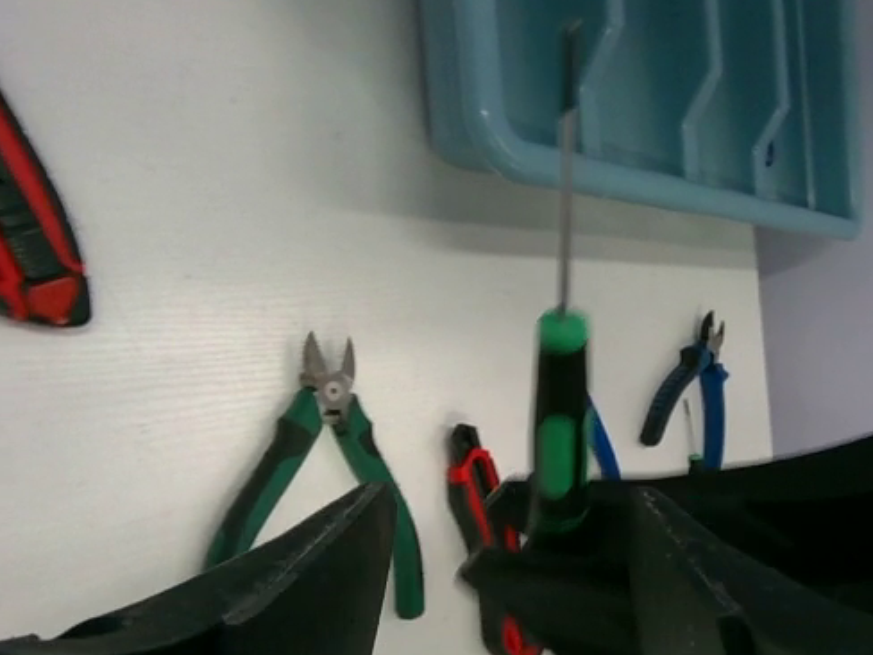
how far r the fingers from the red-and-black utility knife seen at [29, 276]
Answer in m. 0.201 meters
What is the forward (approach-axis) distance from the jaw tips to the screwdriver seen at [562, 417]? Answer in m. 0.022 meters
How far must I translate sideways so my jaws align with the screwdriver seen at [562, 417]? Answer in m. 0.011 meters to the right
